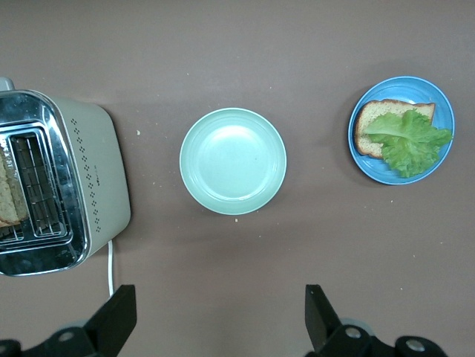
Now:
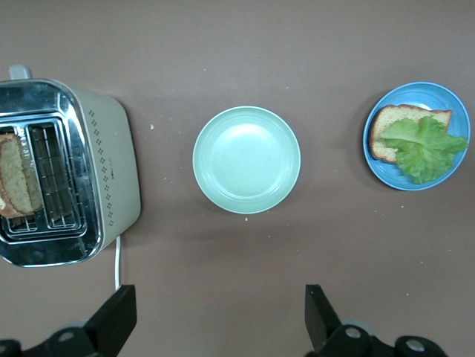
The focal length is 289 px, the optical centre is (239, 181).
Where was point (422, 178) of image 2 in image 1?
[409, 171]
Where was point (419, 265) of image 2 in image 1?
[412, 258]
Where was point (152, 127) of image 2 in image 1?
[139, 133]
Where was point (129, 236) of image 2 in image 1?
[121, 241]
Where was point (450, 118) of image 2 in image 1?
[434, 111]
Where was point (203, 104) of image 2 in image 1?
[188, 108]
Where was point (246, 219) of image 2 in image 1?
[236, 220]
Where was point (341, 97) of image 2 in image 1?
[325, 95]
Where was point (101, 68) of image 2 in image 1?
[85, 77]
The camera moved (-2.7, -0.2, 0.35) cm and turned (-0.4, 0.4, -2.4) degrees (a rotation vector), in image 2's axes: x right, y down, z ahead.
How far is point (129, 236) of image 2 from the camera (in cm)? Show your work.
In image 1: (121, 241)
Lens distortion: small
With the camera's turn undone = (121, 241) rotated by (0.4, -0.4, 2.4) degrees = (116, 234)
Shift in x = 116 - 129 = -13 px
Pixels from centre = 116 - 239 = -123 px
Depth = (focal length * move right - pixels from centre * move ahead) / shift = (289 * (-2.7) - (-123) * 0.35) / (-13) = (-780.3 - (-43.05)) / (-13) = -737.25 / (-13) = 56.7 cm
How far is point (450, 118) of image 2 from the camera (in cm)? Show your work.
In image 1: (434, 111)
Lens distortion: small
With the camera's turn undone = (434, 111) rotated by (0.4, -0.4, 2.4) degrees = (434, 117)
Shift in x = 434 - 450 = -16 px
Pixels from centre = 434 - 239 = 195 px
Depth = (focal length * move right - pixels from centre * move ahead) / shift = (289 * (-2.7) - 195 * 0.35) / (-16) = (-780.3 - 68.25) / (-16) = -848.55 / (-16) = 53.0 cm
